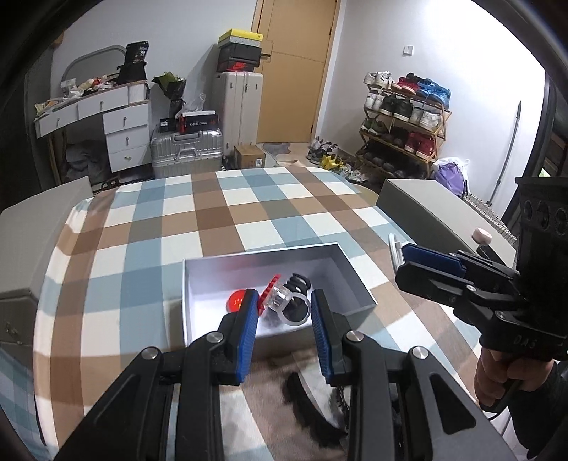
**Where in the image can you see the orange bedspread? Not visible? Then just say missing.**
missing

